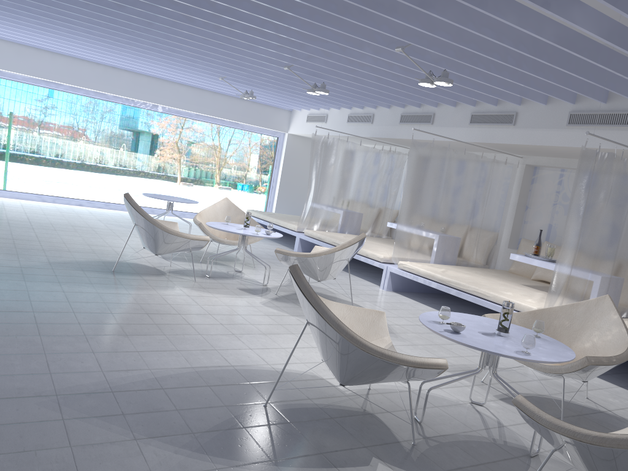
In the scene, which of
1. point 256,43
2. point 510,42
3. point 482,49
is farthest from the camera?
point 256,43

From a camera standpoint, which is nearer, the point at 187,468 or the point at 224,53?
the point at 187,468

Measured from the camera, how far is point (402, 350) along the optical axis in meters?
4.24

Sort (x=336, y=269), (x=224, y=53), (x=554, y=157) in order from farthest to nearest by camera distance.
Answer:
(x=554, y=157), (x=224, y=53), (x=336, y=269)

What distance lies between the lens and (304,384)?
320 centimetres

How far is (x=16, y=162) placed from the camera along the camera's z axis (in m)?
10.3

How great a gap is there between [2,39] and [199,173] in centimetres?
472

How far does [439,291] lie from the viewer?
7093 mm

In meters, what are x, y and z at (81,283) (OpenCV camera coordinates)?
(-1.94, 0.40, 4.53)

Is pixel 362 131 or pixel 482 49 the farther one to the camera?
pixel 362 131

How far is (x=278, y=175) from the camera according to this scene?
11369 mm

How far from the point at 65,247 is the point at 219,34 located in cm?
279

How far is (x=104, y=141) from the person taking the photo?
11072 mm

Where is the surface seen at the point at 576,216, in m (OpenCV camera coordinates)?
(2.28, -0.16, 4.72)

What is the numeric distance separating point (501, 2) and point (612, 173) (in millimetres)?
2098

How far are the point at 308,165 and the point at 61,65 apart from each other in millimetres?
5011

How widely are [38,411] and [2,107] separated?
9470mm

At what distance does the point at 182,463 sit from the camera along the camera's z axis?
216 cm

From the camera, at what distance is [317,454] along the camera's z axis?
2.41m

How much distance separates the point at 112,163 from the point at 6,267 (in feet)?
22.9

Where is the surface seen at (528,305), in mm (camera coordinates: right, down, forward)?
(1966, 642, 4974)

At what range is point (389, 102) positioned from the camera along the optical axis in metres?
8.03

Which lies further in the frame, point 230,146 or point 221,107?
point 230,146
